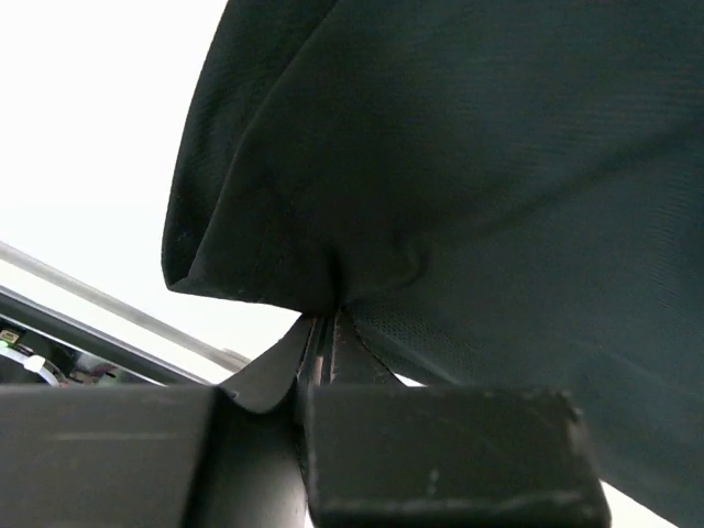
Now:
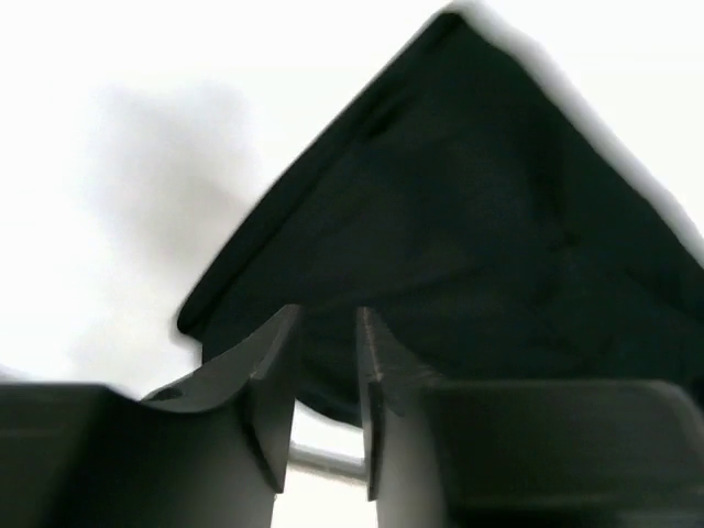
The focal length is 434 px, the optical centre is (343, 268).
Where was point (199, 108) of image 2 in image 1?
out of view
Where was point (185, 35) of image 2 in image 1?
out of view
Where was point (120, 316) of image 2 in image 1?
[58, 71]
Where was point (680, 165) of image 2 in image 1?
out of view
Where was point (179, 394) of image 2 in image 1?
on the gripper
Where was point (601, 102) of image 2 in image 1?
out of view
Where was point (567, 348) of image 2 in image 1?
out of view
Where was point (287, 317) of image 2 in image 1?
on the gripper
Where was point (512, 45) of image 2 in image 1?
out of view
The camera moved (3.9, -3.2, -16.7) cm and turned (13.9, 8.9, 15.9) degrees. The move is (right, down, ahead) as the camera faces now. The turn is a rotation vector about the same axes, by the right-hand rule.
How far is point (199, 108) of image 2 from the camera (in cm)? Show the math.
Match in image 1: out of view, so can't triangulate
Depth ≈ 21.8 cm
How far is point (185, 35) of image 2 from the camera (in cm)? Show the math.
Match in image 1: out of view, so can't triangulate
Depth ≈ 19.9 cm
